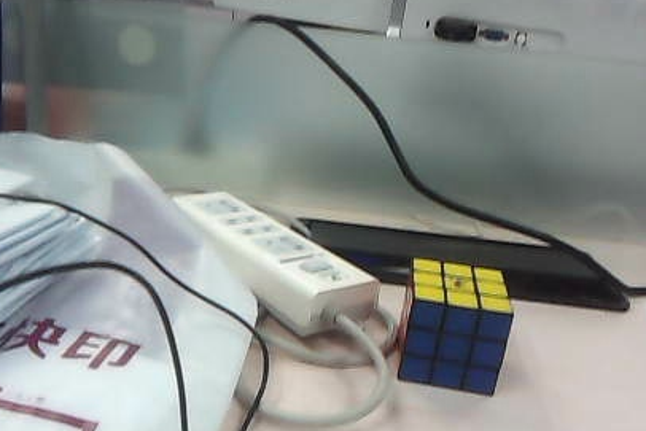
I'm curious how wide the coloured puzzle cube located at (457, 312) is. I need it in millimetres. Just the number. 60
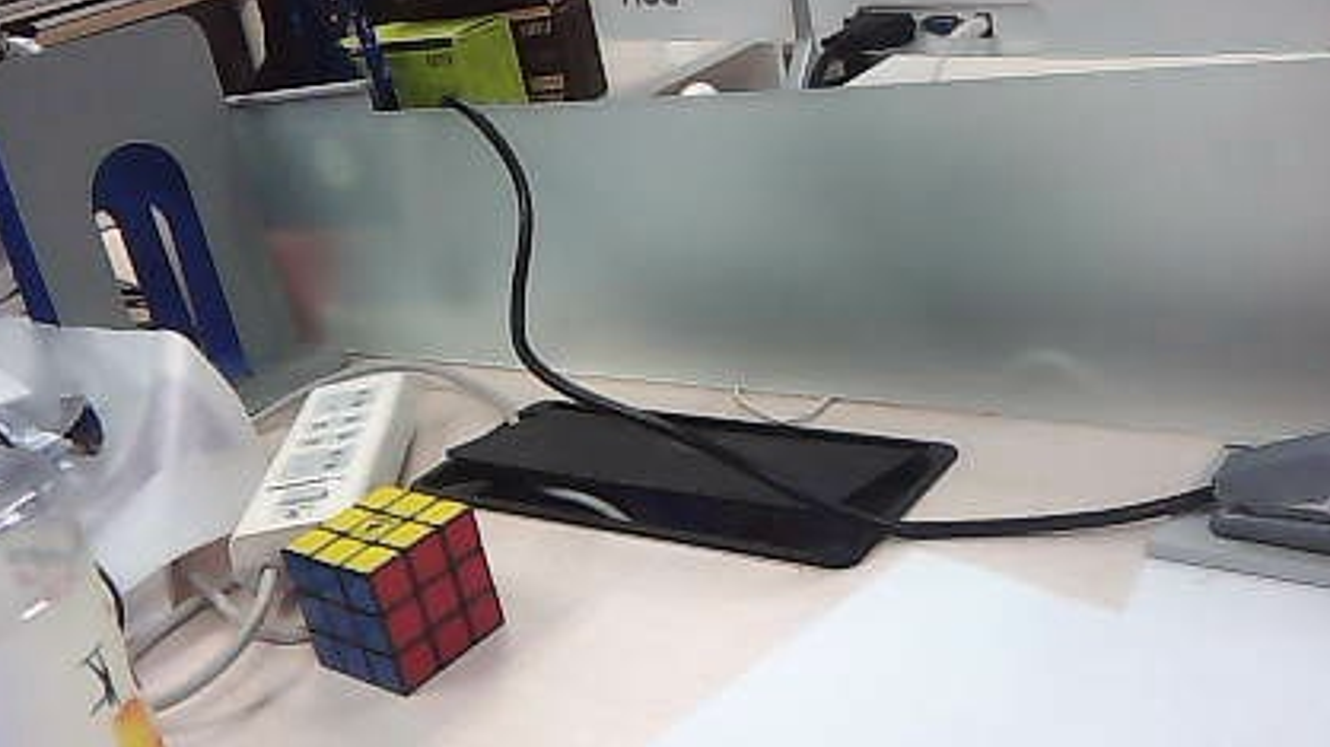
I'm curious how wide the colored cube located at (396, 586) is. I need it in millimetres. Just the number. 76
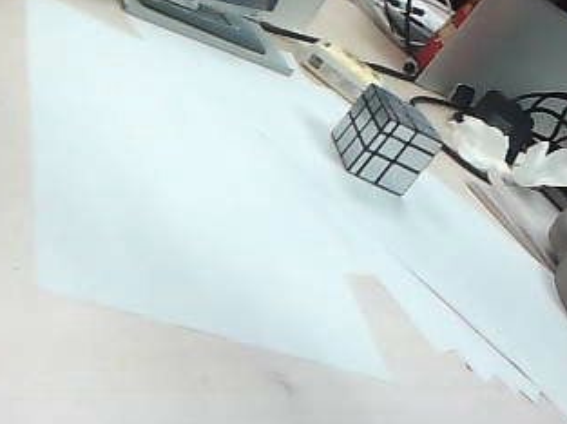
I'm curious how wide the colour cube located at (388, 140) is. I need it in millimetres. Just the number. 76
